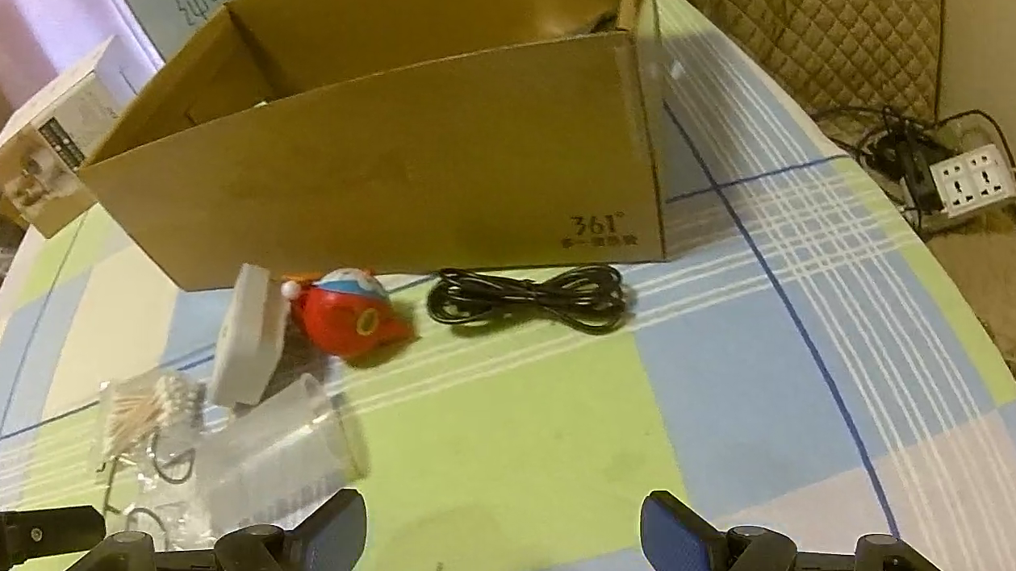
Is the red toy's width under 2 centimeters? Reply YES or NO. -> NO.
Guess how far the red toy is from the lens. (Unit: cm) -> About 28.5 centimeters.
